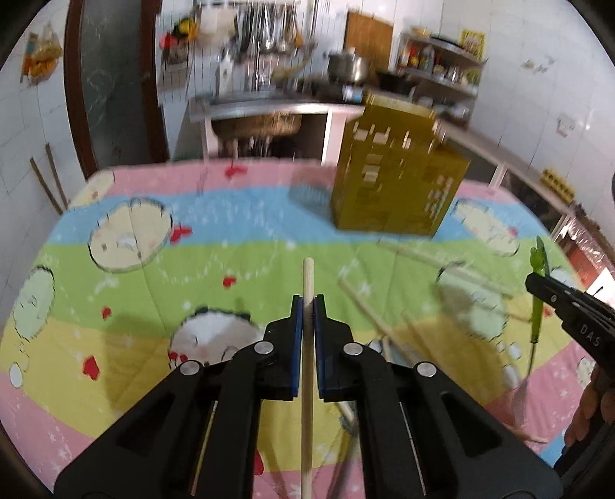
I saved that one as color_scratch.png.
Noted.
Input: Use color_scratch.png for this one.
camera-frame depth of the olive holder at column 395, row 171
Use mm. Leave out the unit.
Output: 244
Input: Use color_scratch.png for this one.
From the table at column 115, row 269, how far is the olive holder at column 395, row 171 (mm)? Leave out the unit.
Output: 343
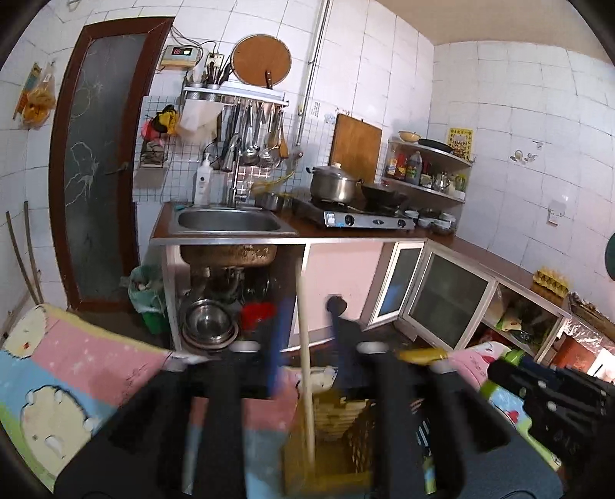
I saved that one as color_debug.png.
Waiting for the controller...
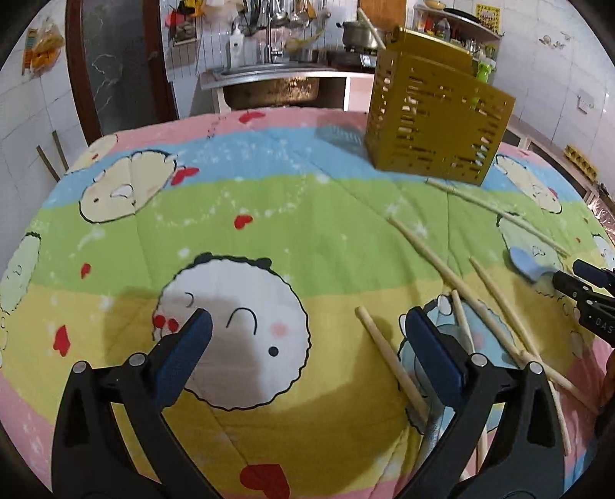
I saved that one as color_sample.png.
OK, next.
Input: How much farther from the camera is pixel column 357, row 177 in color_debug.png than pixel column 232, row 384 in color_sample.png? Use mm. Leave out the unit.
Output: 1550
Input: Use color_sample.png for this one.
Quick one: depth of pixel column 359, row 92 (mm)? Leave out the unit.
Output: 944
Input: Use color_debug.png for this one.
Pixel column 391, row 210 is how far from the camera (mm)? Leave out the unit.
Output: 1411
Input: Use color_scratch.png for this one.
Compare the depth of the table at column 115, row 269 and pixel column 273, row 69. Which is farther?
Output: pixel column 273, row 69
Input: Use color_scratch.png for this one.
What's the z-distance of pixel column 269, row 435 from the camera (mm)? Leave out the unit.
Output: 131
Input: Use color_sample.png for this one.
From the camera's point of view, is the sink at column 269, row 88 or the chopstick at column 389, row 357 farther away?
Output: sink
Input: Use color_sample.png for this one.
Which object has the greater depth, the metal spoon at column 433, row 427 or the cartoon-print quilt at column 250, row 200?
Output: cartoon-print quilt
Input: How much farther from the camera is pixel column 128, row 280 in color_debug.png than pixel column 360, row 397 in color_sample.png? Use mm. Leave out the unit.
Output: 856
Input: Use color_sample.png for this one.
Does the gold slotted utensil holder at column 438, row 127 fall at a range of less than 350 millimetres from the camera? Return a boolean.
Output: true
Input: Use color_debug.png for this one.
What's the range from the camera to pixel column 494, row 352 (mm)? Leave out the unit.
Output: 360
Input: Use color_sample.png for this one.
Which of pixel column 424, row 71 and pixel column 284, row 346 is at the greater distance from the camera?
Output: pixel column 424, row 71
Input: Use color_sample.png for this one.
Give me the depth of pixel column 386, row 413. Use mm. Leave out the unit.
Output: 92
